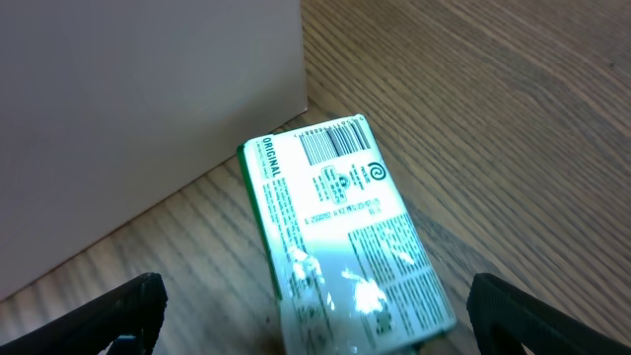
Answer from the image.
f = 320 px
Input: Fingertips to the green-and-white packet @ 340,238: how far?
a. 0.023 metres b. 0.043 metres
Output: a
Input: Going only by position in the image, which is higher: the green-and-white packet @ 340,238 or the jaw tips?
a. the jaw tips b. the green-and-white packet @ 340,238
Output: b
